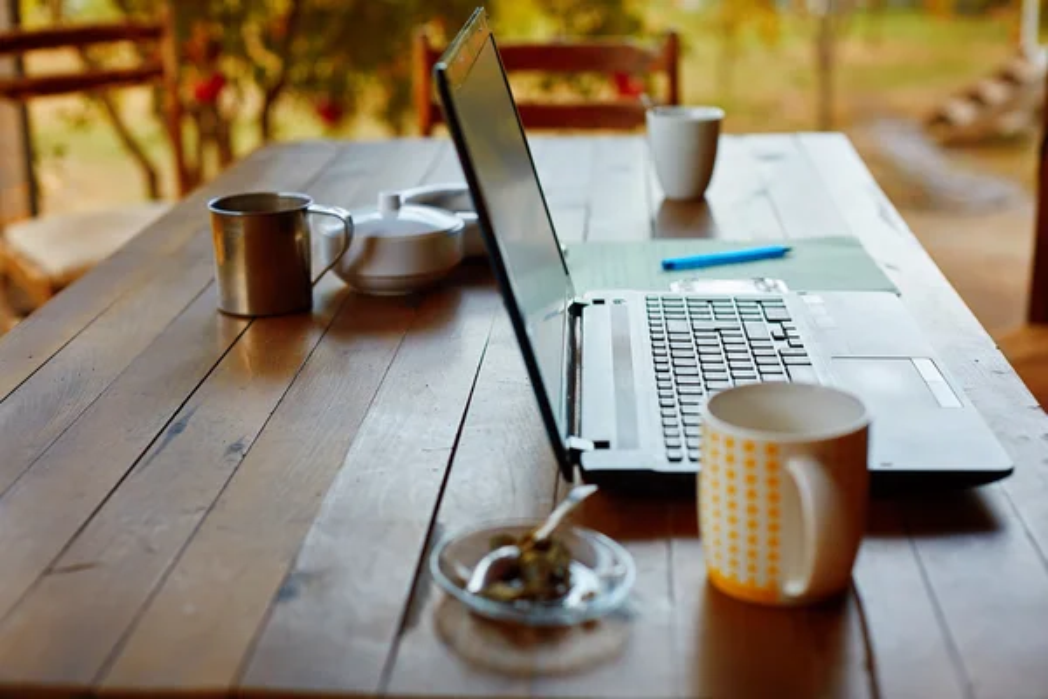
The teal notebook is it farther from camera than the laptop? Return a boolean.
True
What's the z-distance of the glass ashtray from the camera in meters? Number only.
1.00
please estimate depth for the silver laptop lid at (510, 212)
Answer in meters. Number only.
1.22
